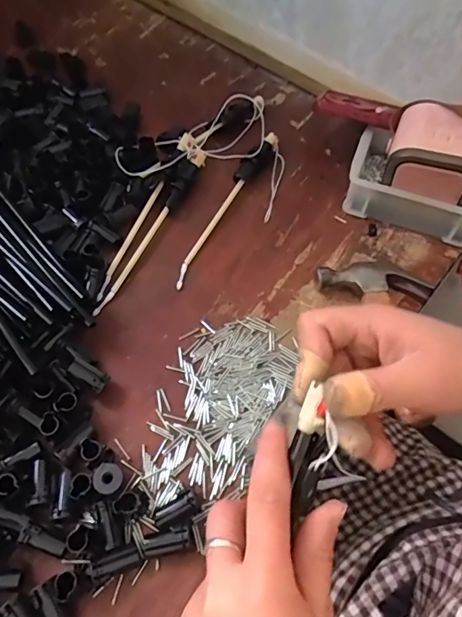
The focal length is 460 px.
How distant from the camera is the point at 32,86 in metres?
0.583

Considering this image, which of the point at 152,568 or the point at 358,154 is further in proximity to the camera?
the point at 358,154

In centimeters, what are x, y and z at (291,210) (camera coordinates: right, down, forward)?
(6.9, -11.2, 52.3)

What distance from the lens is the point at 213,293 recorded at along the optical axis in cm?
46.3

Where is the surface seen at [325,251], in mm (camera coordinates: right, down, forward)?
(102, -62, 495)

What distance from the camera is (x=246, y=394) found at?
0.409m

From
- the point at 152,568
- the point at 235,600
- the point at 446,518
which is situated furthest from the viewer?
the point at 446,518

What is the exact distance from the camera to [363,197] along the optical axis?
485 mm

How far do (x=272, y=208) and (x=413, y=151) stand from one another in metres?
0.156

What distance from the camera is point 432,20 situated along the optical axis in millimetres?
478

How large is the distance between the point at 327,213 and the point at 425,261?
11.7 centimetres

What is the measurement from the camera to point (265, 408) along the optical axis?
0.403 metres

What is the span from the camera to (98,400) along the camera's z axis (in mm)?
408

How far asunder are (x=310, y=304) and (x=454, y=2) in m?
0.327

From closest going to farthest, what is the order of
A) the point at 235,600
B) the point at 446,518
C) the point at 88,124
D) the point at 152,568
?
the point at 235,600, the point at 152,568, the point at 446,518, the point at 88,124

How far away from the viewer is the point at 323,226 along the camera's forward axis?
0.507 metres

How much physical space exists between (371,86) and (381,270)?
0.274 m

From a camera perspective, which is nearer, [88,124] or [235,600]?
[235,600]

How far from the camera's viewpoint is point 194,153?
53.7cm

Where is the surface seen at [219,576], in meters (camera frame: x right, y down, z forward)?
(-0.005, 0.123, 0.210)

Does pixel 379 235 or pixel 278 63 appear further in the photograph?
pixel 278 63

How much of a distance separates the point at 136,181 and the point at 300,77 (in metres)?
0.268

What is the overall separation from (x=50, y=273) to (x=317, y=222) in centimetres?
28.4
